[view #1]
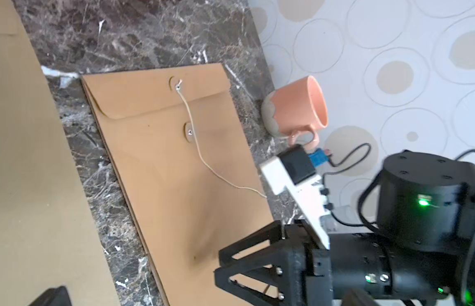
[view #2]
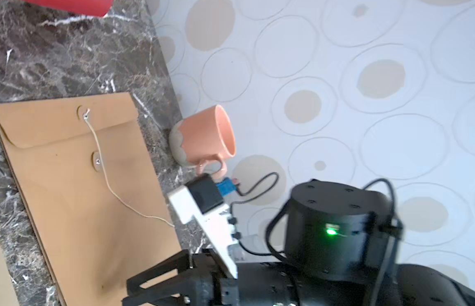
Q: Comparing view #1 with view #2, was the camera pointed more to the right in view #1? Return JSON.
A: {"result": "no"}
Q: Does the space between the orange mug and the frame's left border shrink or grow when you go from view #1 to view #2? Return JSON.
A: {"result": "shrink"}
